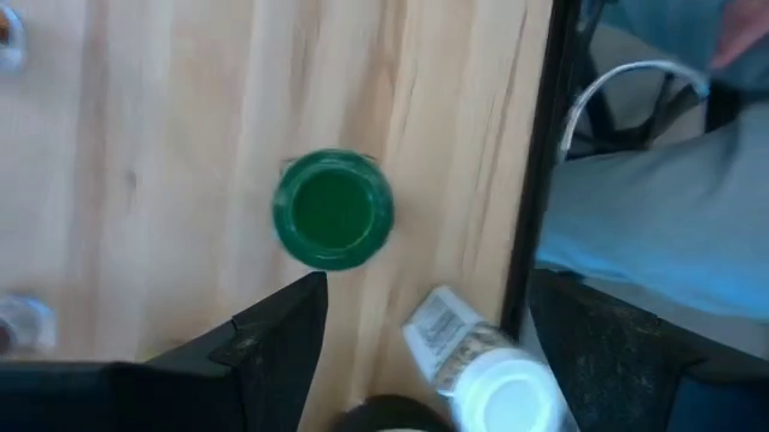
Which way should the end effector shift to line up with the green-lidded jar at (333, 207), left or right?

Left.

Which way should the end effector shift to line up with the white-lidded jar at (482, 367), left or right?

Right.

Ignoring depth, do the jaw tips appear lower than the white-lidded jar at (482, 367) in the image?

No.

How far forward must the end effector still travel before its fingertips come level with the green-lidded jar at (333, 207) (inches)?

About 2 in.

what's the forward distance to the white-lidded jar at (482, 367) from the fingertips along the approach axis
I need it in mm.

About 42 mm.

